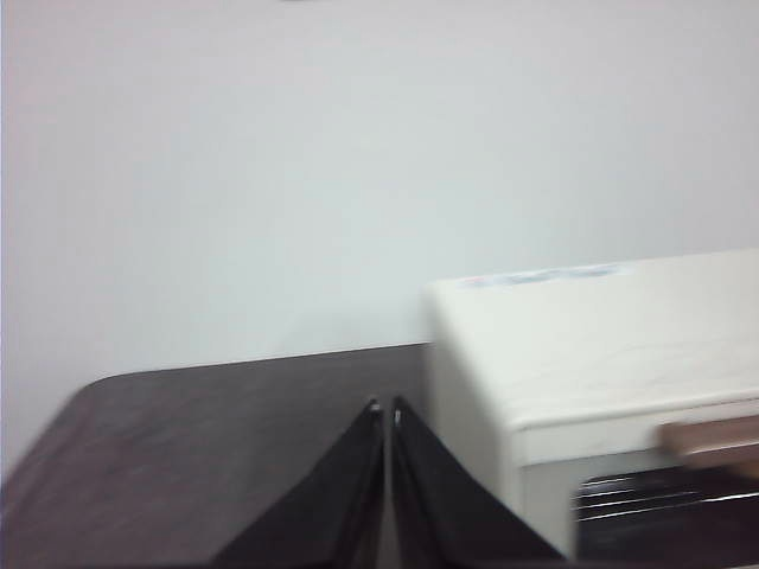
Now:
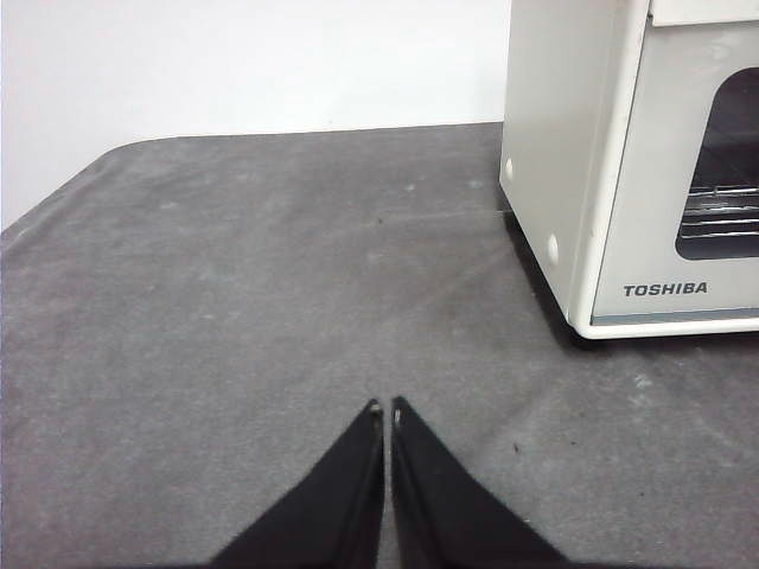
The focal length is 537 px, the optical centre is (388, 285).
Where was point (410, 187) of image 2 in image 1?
hidden
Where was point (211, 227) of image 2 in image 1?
[181, 499]
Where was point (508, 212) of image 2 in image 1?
hidden
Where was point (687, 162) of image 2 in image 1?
[564, 529]
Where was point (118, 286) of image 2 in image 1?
out of view
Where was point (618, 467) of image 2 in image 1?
out of view
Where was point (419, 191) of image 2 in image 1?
hidden
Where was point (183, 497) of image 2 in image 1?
out of view
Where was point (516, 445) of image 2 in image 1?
out of view
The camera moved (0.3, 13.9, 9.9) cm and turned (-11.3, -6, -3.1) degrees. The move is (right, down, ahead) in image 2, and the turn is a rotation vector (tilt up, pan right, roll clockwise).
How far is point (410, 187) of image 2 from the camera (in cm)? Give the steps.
Same point in image 1: hidden, so can't triangulate
Estimated depth ≈ 52.4 cm
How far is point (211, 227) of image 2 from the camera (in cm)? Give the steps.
Same point in image 1: (181, 499)
Lens distortion: small
With the camera's turn undone = (181, 499) rotated by (11.3, 6, 3.1) degrees = (245, 370)
Disparity in y = 370 − 227 = 143 px
Pixels from centre = 370 − 285 = 85 px
Depth = (focal length × move down − pixels from centre × move ahead) / disparity = (537 × 13.9 − 85 × 9.9) / 143 = (7464.3 − 841.5) / 143 = 6622.8 / 143 = 46.3 cm
